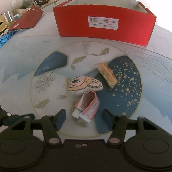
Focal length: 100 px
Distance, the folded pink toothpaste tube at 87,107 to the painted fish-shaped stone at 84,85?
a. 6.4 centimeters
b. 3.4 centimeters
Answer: b
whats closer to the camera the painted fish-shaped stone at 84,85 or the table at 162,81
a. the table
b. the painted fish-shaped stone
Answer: b
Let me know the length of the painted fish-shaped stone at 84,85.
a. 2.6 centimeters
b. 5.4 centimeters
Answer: b
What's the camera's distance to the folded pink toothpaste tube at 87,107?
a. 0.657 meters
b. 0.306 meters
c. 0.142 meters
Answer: c
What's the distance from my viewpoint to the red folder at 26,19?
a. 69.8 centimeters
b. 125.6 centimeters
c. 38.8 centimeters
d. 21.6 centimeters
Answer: c
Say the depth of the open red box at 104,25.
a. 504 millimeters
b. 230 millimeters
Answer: b
